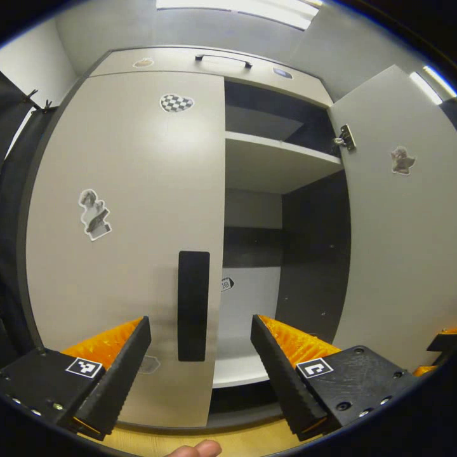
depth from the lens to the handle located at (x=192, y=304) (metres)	0.182
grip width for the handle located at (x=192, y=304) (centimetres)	2.9
